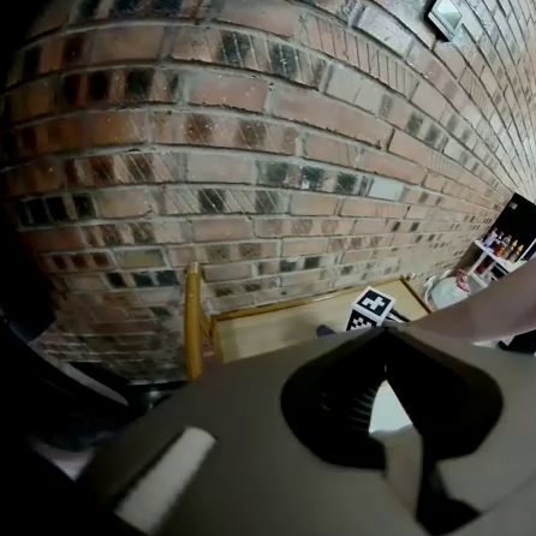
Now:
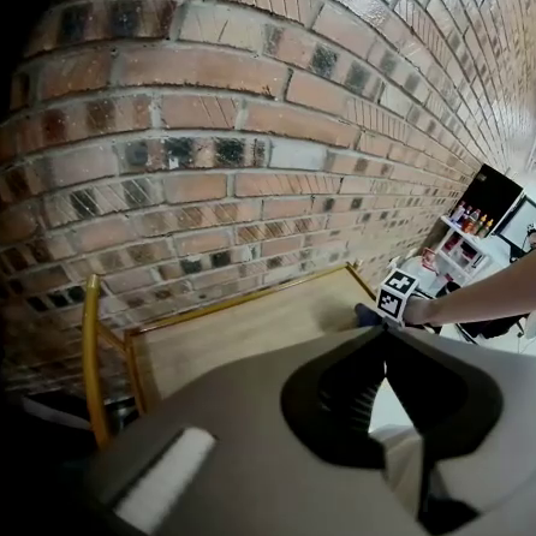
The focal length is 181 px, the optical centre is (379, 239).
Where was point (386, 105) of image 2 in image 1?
[447, 153]
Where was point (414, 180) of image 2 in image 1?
[457, 209]
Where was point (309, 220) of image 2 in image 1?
[380, 237]
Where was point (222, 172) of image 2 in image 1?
[336, 196]
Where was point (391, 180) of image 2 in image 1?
[441, 209]
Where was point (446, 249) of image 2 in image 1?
[478, 272]
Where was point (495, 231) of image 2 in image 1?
[525, 256]
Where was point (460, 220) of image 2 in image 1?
[493, 245]
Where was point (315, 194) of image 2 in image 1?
[389, 217]
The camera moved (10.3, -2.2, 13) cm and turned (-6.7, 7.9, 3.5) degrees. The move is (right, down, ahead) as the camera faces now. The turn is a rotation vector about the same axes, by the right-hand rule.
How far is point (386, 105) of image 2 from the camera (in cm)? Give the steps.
In image 1: (447, 153)
Lens distortion: too large to triangulate
Depth by eye ≈ 36.2 cm
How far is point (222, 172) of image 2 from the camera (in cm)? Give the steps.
In image 1: (336, 196)
Lens distortion: too large to triangulate
Depth by eye ≈ 23.5 cm
